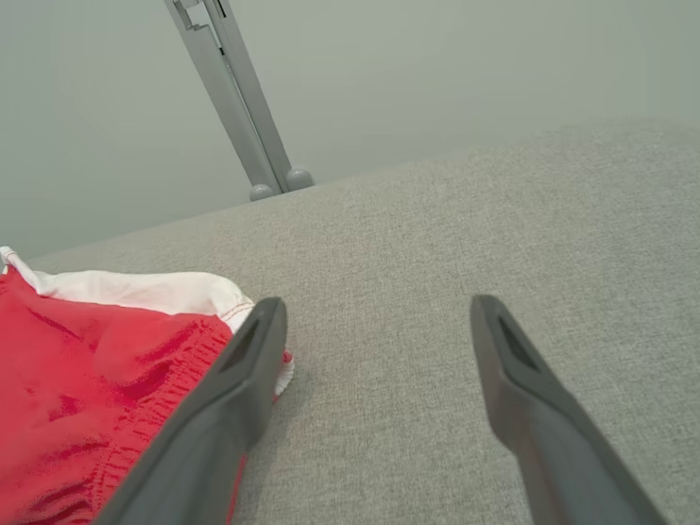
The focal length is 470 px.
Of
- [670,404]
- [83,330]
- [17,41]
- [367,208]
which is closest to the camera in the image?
[670,404]

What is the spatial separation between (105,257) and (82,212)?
16.05 inches

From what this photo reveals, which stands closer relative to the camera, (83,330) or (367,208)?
(83,330)

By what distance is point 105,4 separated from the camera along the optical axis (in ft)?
1.839

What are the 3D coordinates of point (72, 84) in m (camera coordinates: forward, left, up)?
(0.617, 0.365, 0.234)

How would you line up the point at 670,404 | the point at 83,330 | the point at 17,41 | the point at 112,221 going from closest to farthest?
the point at 670,404
the point at 83,330
the point at 17,41
the point at 112,221

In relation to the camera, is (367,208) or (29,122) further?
(29,122)

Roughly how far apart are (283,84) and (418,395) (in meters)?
0.535

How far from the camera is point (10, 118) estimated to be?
642 millimetres

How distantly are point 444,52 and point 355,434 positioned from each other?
0.556 metres

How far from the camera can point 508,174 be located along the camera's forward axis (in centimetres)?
33.6

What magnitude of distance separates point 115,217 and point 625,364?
2.436 feet

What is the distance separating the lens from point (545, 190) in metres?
0.308

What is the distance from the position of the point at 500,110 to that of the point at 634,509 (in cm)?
67.4

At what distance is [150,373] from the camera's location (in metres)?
0.196

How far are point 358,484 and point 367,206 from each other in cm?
21.1

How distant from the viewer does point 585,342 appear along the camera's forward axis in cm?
20.7

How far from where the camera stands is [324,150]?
69.4 cm

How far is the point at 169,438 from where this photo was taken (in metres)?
0.069

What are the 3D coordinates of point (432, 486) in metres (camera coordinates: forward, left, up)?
(0.175, -0.032, -0.086)

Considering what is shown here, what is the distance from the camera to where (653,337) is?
0.661 feet

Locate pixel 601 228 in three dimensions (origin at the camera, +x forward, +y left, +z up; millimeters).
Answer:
(265, -145, 20)

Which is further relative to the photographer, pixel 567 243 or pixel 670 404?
pixel 567 243
